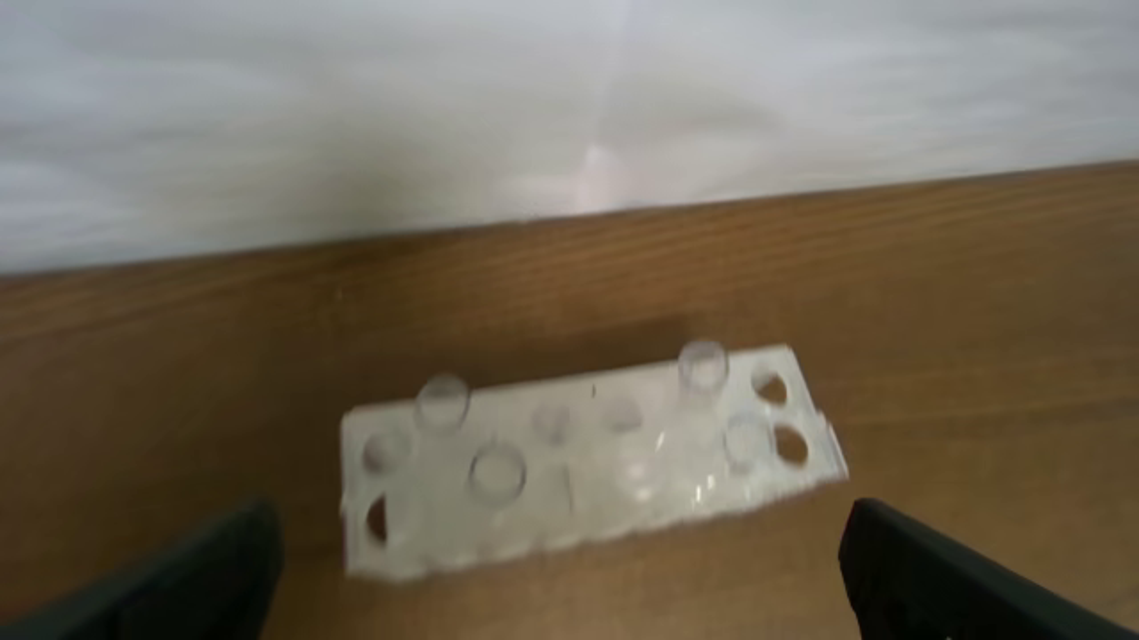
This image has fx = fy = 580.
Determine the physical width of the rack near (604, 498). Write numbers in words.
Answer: six centimetres
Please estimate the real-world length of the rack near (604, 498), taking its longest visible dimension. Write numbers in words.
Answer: eighteen centimetres
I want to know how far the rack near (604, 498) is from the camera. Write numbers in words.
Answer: twenty-one centimetres
